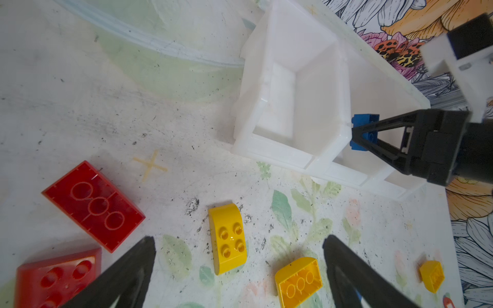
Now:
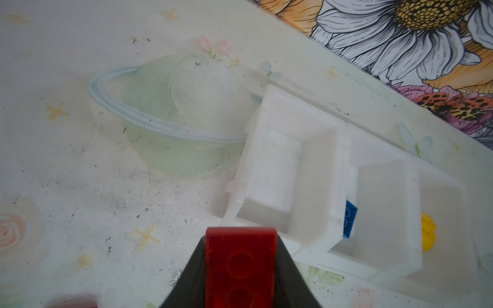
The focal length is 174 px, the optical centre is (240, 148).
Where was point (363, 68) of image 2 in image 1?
[335, 13]
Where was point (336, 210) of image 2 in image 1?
[344, 115]
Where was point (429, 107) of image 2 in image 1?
[382, 55]
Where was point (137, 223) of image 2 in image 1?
[135, 150]
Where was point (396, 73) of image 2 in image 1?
[361, 19]
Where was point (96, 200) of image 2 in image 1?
[73, 124]
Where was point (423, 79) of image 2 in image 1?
[381, 26]
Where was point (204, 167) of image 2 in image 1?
[204, 90]
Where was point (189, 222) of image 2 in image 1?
[196, 149]
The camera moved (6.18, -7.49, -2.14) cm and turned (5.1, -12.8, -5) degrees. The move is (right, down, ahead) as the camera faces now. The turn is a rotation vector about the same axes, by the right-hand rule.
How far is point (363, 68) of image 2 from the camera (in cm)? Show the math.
Same point in image 1: (335, 13)
Lens distortion: small, but non-square pixels can throw off triangulation
Estimated depth ≈ 42.8 cm
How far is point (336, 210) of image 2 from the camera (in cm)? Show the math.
Same point in image 1: (344, 115)
Lens distortion: small
With the camera's turn undone = (344, 115) rotated by (-5.1, 12.8, 5) degrees = (407, 139)
Disparity in x = 407 - 336 = 71 px
Pixels from centre = 407 - 240 = 167 px
Depth = (focal length * move right - pixels from centre * move ahead) / disparity = (174 * 6.18 - 167 * (-2.14)) / 71 = (1075.32 - (-357.38)) / 71 = 1432.7 / 71 = 20.2 cm
